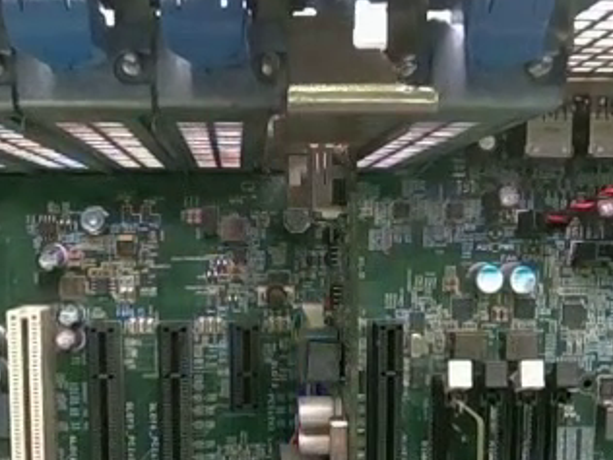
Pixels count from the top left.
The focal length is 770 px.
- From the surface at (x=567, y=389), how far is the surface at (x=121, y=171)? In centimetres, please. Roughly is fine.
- 14 cm
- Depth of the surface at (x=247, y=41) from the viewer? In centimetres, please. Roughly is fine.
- 11 cm
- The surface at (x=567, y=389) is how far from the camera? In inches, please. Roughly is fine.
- 8 in
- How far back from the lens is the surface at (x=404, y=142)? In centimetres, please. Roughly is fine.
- 16 cm
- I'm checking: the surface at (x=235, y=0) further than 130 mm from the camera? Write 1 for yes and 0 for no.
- 0
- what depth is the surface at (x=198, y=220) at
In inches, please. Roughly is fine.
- 9 in
